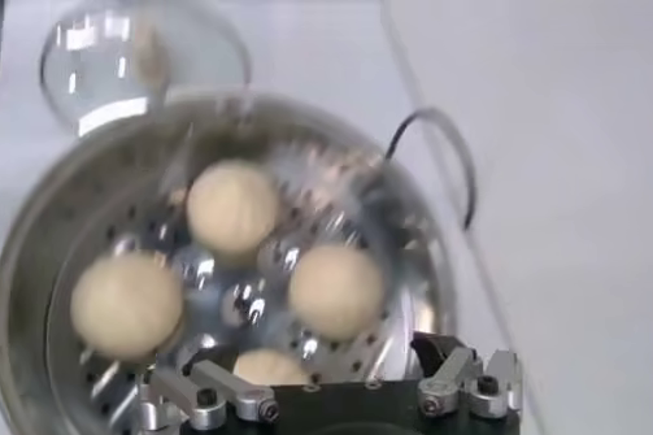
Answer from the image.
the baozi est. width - 7.1 cm
